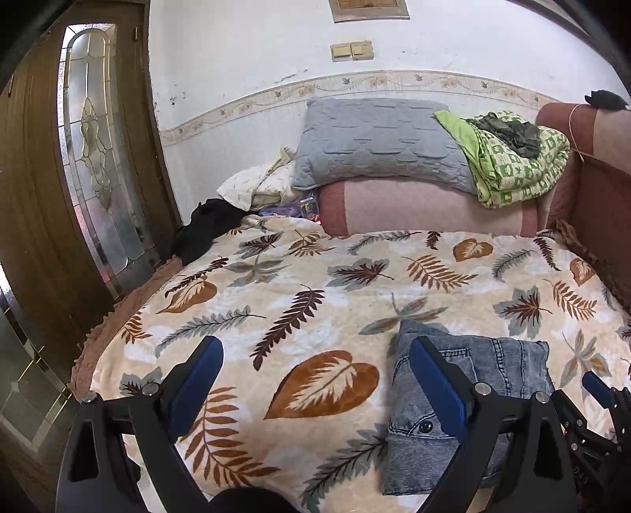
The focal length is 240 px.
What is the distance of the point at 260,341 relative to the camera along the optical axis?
40.6 centimetres

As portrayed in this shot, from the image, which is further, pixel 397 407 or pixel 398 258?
pixel 398 258

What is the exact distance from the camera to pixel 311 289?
0.53 metres

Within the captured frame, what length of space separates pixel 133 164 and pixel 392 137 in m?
1.17

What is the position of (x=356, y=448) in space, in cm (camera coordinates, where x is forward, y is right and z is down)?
(22.7, 4.9, 20.8)

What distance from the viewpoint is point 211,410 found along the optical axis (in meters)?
0.28

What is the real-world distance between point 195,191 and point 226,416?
1267mm

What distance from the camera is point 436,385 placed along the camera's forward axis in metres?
0.07

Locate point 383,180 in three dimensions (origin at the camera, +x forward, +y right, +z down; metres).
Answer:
(0.720, 0.220, -0.293)

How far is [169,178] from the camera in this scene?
1110mm

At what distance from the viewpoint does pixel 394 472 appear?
6.97 inches

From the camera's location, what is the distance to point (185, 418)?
6.8 centimetres

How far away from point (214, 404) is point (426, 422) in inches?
11.11

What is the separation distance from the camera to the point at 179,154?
1105 mm

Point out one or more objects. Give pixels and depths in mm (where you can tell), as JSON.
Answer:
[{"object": "pink cushion", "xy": [426, 209], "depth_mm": 692}, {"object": "black garment", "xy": [205, 233], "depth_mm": 788}, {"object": "green patterned quilt", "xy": [513, 162]}, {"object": "grey quilted pillow", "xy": [379, 142], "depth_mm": 658}, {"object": "pants", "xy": [501, 367], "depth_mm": 217}]

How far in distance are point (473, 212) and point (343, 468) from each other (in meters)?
0.76

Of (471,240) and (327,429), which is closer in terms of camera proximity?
(327,429)
